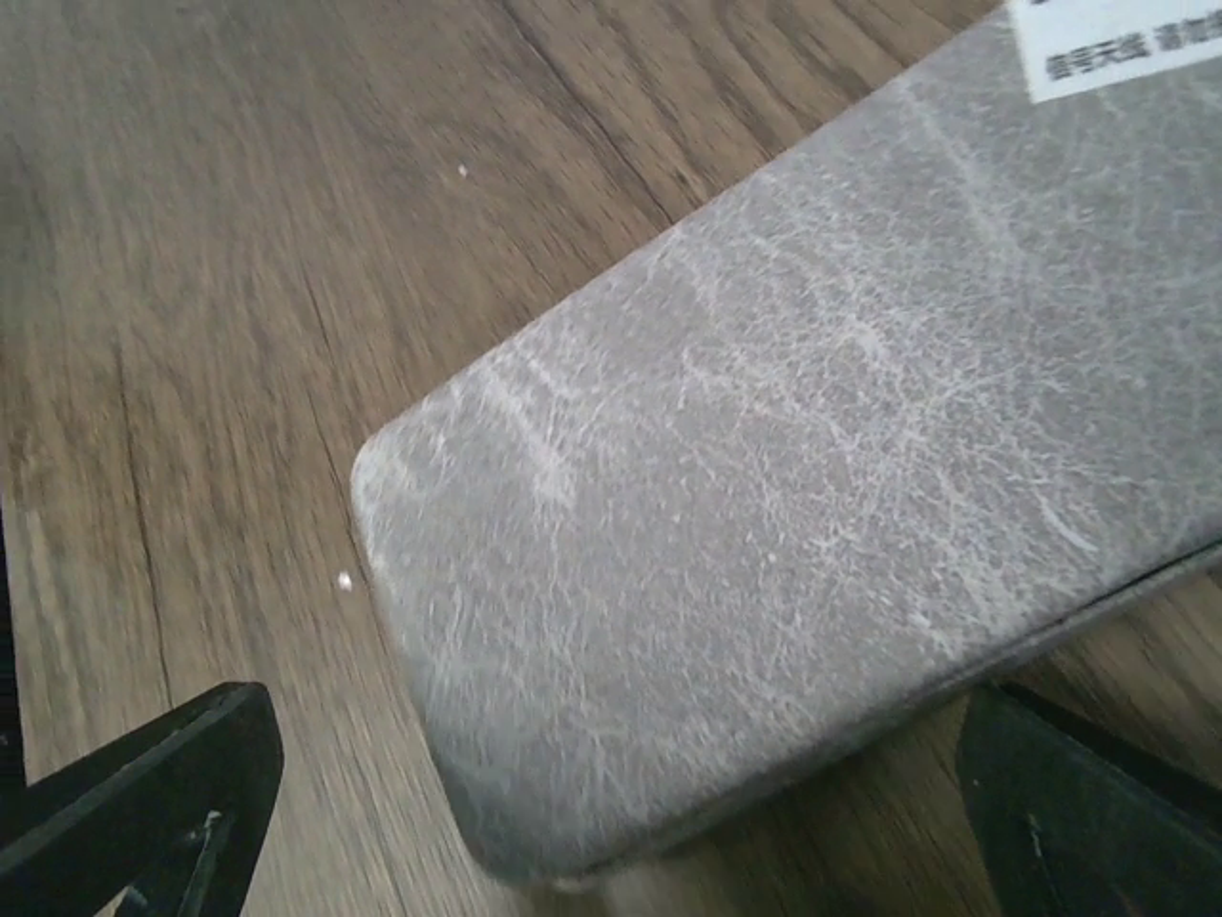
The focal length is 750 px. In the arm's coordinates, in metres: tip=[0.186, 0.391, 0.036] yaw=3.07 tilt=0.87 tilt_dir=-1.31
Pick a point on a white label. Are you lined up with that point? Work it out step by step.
White label: pixel (1079, 46)
Spot straight below the gripper: (619, 727)
Offset right in the image ≈ 0.063 m
Offset up in the image ≈ 0.074 m
Image right, in the arm's axes = (cos(yaw), sin(yaw)) = (cos(3.07), sin(3.07)) = (-0.997, 0.072)
Image up, in the arm's axes = (-sin(yaw), cos(yaw)) = (-0.072, -0.997)
Move = offset right × image right + offset up × image up = 0.063 × (-0.997, 0.072) + 0.074 × (-0.072, -0.997) = (-0.068, -0.069) m
New position = tip + move = (0.186, 0.391) + (-0.068, -0.069) = (0.118, 0.322) m
Distance to move = √((-0.068)² + (-0.069)²) = 0.097 m
Lined up (within 0.02 m)? 0.097 ≥ 0.02, so no
